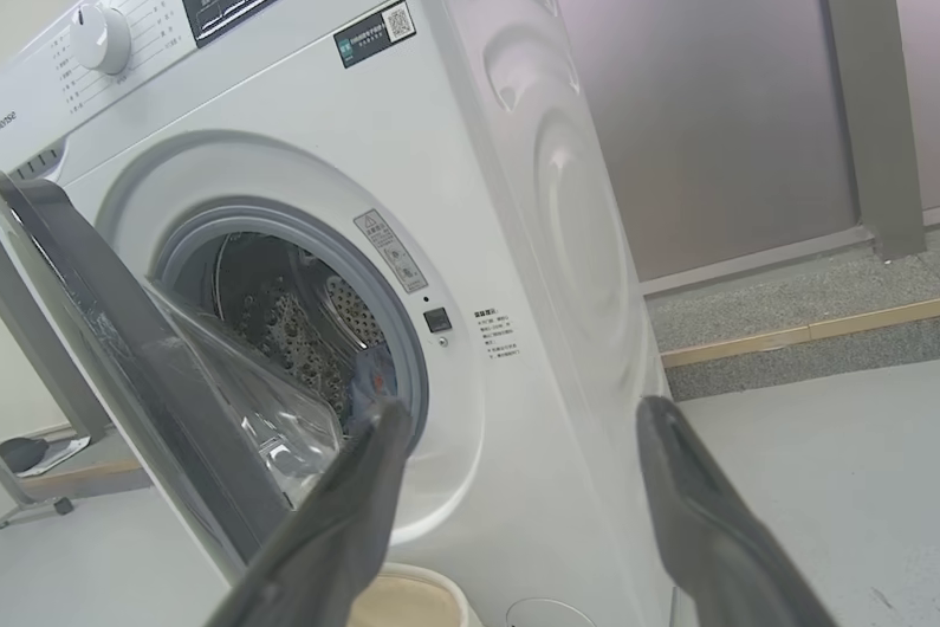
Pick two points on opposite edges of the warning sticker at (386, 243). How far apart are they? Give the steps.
Real span ≈ 8.1 cm
Opposite edges: (364, 213), (419, 289)
Span in the image = √((419 − 364)² + (289 − 213)²) = 94 px
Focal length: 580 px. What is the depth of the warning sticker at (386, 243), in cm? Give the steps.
Depth = focal length × real span / span in the image = 580 × 8.1 / 94 = 50.0 cm
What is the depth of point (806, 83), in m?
1.140
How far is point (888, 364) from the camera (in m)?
1.029
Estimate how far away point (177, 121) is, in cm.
51.4
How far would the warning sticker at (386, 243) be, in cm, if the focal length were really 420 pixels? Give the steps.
Depth = focal length × real span / span in the image = 420 × 8.1 / 94 = 36.2 cm
